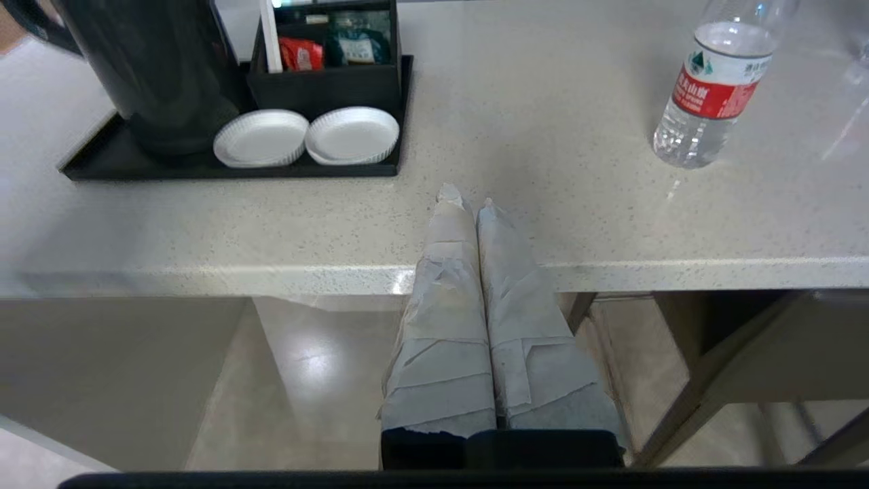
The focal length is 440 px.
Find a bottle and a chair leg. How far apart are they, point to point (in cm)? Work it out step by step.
Bottle: at (737, 34), depth ≈ 35.1 cm
Chair leg: at (843, 450), depth ≈ 75.0 cm
Difference across the image ≈ 68.5 cm
Depth difference = 75.0 - 35.1 = 39.9 cm
Straight-line distance = √(difference across the image² + depth difference²) = √(68.5² + 39.9²) = 79.3 cm
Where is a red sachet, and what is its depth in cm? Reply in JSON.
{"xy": [300, 49], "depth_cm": 49.9}
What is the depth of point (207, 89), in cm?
44.9
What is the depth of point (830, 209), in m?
0.398
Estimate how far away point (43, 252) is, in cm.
39.3
